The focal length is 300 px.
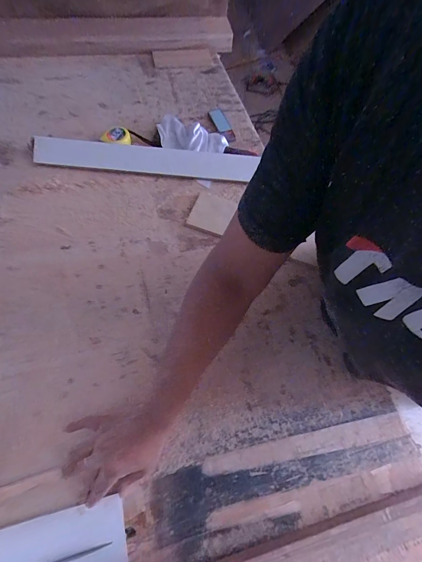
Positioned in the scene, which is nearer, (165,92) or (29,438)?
(29,438)

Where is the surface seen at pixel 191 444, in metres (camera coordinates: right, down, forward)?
(-0.033, 0.275, 0.496)

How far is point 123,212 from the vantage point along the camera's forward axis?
69.6 centimetres

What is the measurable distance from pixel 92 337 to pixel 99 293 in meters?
0.091

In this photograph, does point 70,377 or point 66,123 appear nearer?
point 70,377

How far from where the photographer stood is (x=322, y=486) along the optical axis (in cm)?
48.3

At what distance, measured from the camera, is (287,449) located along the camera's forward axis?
1.651ft

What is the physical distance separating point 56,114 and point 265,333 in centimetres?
78.1

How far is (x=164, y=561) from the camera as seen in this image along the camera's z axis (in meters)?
0.427

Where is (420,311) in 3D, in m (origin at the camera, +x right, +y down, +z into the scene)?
(0.195, 0.029, 0.276)

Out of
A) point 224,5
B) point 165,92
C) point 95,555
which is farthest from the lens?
point 224,5

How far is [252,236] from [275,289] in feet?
1.065

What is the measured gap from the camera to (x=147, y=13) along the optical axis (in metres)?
0.960

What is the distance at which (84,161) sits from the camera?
0.716m

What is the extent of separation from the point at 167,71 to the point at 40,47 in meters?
0.372

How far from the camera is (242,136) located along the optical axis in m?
0.848

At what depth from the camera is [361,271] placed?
0.286 meters

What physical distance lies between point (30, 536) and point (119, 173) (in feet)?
2.318

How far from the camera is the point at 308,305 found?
2.021 ft

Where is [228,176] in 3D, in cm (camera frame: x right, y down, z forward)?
(4.3, -26.5, 74.8)

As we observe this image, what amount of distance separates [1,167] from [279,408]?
33.02 inches

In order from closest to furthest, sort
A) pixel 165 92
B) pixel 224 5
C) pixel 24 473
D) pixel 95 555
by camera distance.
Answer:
pixel 95 555 → pixel 24 473 → pixel 165 92 → pixel 224 5

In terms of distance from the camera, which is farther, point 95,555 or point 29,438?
point 29,438
